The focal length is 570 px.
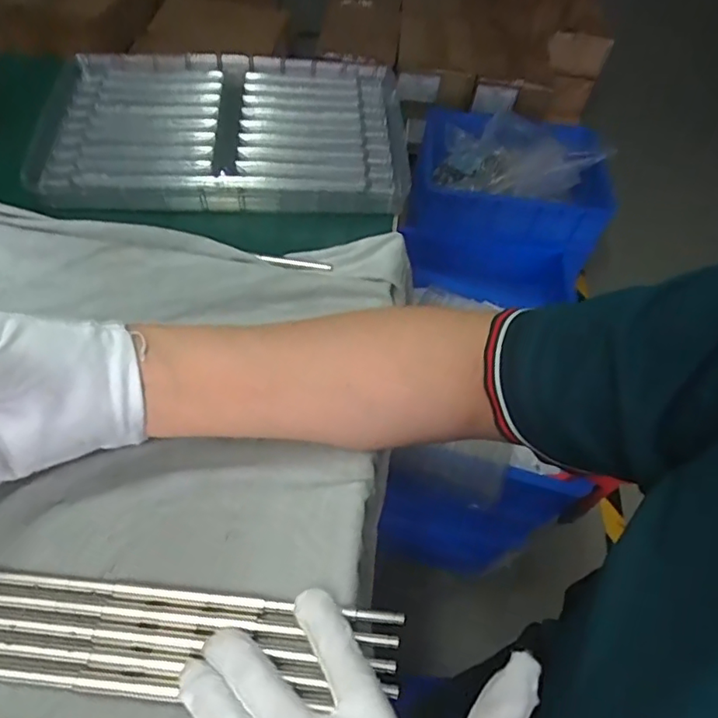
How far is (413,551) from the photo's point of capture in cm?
94.9

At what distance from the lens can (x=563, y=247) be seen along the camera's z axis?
1314 mm

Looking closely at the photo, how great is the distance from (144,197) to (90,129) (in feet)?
0.29

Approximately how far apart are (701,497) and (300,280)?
0.26m

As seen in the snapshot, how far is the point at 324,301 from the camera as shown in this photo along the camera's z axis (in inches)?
15.18

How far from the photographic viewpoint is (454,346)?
0.32m

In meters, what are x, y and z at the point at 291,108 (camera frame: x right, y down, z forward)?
(-0.056, -0.210, 0.478)

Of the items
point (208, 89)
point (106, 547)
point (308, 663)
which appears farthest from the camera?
point (208, 89)

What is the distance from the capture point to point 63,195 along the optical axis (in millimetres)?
413

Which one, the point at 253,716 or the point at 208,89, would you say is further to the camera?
the point at 208,89

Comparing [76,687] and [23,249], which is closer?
[76,687]

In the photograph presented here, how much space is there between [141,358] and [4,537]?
0.398ft

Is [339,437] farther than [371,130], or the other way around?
[371,130]

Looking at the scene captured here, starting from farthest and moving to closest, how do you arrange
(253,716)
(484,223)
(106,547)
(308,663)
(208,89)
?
(484,223)
(208,89)
(106,547)
(308,663)
(253,716)

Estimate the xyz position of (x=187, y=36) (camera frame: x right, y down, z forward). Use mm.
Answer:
(-314, -590, 1043)

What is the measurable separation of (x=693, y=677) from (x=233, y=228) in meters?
0.40

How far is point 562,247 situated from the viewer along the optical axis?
131.9 cm

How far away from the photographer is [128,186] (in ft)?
1.37

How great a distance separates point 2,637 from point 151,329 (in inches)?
6.24

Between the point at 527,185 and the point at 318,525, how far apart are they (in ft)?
3.92

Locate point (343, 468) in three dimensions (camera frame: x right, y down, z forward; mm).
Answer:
(-9, 63, 325)

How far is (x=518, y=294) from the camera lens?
1461 mm

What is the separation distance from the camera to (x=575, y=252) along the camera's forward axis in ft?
4.36
